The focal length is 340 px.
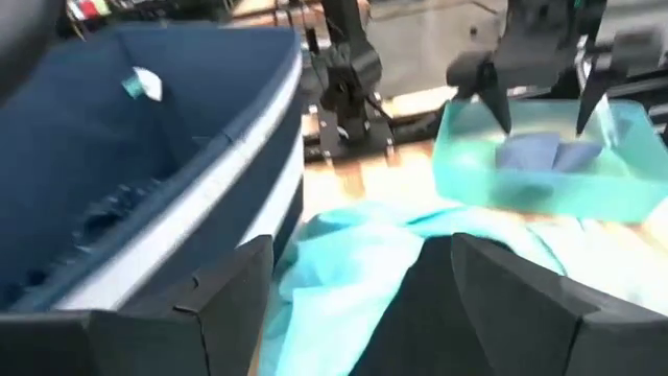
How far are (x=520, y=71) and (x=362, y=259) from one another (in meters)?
0.22

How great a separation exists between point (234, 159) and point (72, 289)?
0.352ft

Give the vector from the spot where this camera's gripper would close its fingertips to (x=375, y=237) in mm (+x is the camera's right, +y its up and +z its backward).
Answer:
(27, -25, -211)

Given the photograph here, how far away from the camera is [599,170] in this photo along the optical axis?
468mm

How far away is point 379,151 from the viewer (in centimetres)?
58.7

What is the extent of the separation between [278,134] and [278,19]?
1.55m

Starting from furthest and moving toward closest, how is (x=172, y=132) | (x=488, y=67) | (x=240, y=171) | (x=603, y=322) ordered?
(x=172, y=132) → (x=488, y=67) → (x=240, y=171) → (x=603, y=322)

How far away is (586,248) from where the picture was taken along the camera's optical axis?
14.43 inches

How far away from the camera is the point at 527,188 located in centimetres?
41.0

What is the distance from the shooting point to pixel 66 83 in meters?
0.38

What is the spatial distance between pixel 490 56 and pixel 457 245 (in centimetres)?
33.6

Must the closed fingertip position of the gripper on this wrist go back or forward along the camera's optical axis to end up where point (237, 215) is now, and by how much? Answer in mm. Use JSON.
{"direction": "forward", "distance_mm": 135}

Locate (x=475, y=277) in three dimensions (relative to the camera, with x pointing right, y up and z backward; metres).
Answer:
(0.038, -0.023, -0.091)

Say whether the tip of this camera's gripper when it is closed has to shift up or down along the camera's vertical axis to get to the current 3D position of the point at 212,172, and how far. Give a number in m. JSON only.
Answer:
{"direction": "up", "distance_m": 0.030}

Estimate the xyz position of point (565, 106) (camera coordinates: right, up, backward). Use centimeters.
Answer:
(34.1, 12.7, -49.8)

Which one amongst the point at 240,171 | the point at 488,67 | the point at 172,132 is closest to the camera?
the point at 240,171

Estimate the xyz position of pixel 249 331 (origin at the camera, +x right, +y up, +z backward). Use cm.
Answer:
(-2.1, -3.5, -8.3)

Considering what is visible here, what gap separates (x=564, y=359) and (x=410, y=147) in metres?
0.55

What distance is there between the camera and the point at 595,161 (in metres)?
0.48

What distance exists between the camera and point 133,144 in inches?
17.20

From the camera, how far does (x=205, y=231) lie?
20.6 cm

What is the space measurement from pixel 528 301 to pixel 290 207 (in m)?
0.33

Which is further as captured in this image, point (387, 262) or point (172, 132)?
point (172, 132)

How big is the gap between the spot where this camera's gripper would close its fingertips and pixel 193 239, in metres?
0.13

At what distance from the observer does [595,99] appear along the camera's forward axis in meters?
0.33

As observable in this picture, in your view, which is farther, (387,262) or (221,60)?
(221,60)

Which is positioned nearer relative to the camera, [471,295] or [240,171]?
[471,295]
